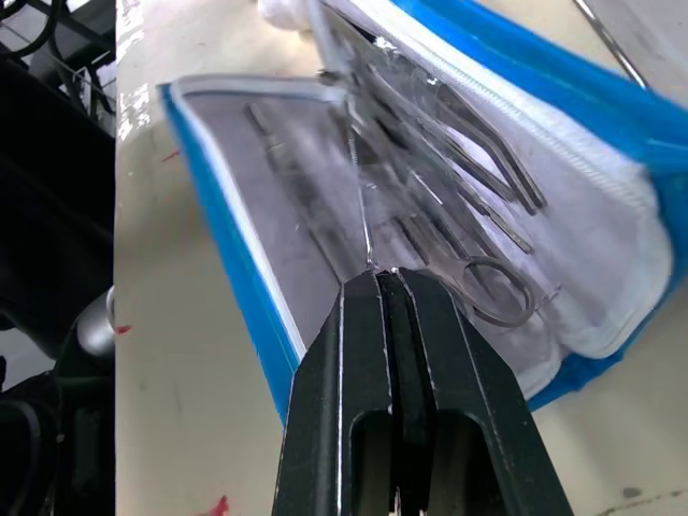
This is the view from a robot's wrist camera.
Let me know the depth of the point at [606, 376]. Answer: 4.5 inches
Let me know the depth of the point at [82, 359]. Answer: 14.0 inches
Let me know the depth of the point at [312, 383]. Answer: 2.4 inches
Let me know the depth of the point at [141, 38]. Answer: 14.6 inches
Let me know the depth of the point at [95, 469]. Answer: 10.9 inches
